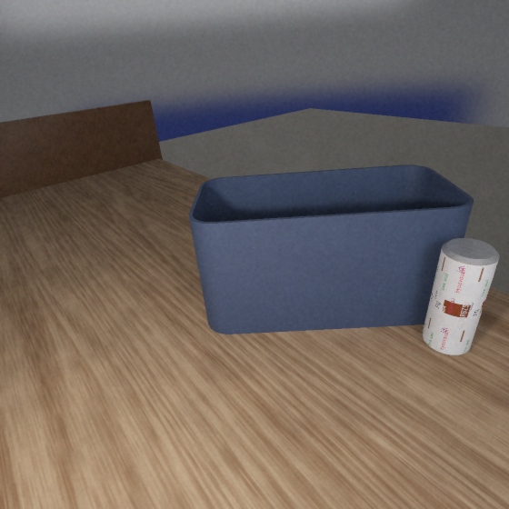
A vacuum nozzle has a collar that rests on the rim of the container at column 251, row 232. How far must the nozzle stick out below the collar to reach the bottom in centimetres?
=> 16
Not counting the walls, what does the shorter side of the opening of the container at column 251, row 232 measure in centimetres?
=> 15
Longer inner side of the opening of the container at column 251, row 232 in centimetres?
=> 32
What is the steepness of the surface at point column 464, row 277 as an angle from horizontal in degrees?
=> 90
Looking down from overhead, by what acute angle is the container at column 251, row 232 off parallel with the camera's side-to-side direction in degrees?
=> 0
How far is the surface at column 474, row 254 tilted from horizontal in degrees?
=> 0
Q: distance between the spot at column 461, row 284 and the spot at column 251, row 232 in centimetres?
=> 23
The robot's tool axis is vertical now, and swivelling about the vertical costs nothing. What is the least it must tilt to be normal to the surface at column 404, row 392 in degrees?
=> 0
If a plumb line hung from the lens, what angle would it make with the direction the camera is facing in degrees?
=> 60
